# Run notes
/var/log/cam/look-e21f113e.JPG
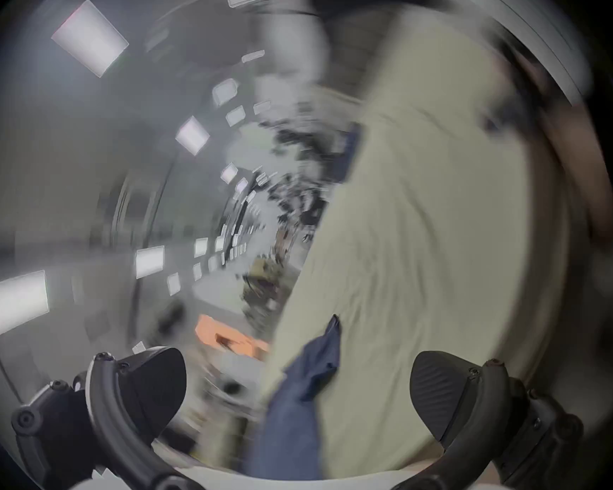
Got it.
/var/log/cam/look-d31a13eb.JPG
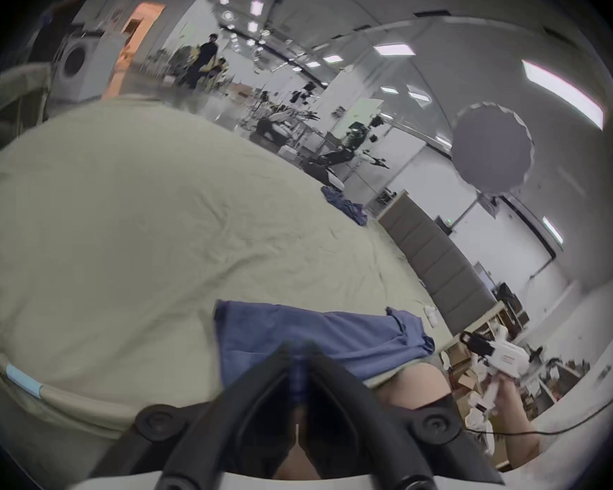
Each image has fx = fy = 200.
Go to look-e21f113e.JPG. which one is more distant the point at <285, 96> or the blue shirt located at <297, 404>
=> point at <285, 96>
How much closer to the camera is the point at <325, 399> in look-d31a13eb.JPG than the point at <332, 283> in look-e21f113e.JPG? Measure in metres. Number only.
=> 0.560
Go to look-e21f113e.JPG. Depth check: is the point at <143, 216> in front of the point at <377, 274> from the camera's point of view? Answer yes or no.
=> No.
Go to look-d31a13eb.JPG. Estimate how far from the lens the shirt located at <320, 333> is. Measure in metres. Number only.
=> 0.296
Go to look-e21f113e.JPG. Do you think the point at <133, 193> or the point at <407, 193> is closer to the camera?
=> point at <407, 193>
